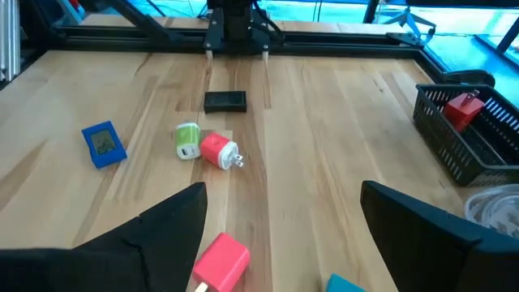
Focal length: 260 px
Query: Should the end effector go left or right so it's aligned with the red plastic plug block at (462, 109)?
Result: Right.
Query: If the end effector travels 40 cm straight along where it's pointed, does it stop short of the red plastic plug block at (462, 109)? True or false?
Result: False.
